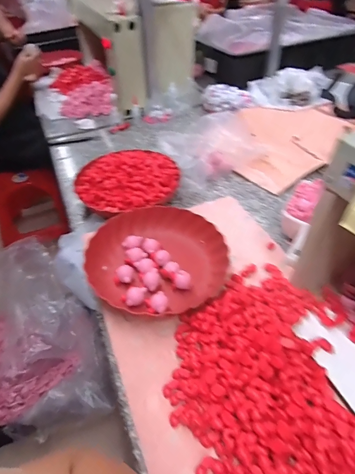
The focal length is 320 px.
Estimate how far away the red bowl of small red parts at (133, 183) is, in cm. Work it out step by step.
Edges: (75, 193), (179, 168)
Physical size ≈ 23.9 cm
Size in the image = sqrt((179 - 75)^2 + (193 - 168)^2) = 107 px
Distance = focal length * physical size / size in the image = 320 * 23.9 / 107 = 71.5 cm
